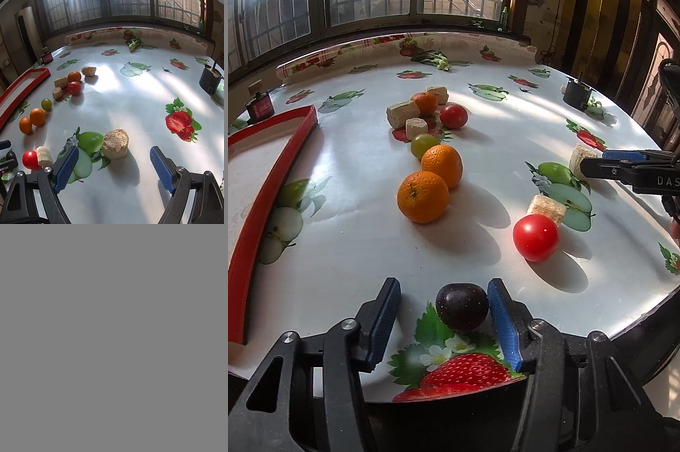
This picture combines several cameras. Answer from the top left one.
Is pixel 88,94 at a shallower depth than the beige chunk at 115,144?
1: No
2: Yes
1
Are the camera and pixel 24,132 separated by more than 0.27 meters?
1: No
2: Yes
1
Need depth of pixel 147,47 from the camera.
1: 0.425 meters
2: 1.543 meters
3: 0.810 meters
1
Please determine how far apart the beige chunk at 115,144 and pixel 147,47 are.
1: 0.339 meters
2: 0.691 meters
3: 0.238 meters
4: 0.484 meters
4
